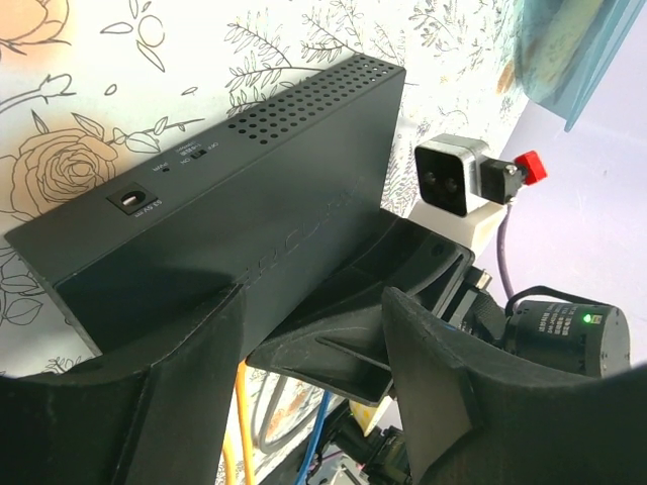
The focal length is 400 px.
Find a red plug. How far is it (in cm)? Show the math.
Pixel: (529, 161)
Edge pixels: (523, 153), (537, 181)
Span in the image = sqrt((537 - 523)^2 + (181 - 153)^2) = 31 px
Real span: about 1.7 cm
Depth = focal length * real span / span in the image = 400 * 1.7 / 31 = 21.9 cm
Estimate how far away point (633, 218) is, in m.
0.61
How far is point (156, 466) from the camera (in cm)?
7.2
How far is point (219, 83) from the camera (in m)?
0.13
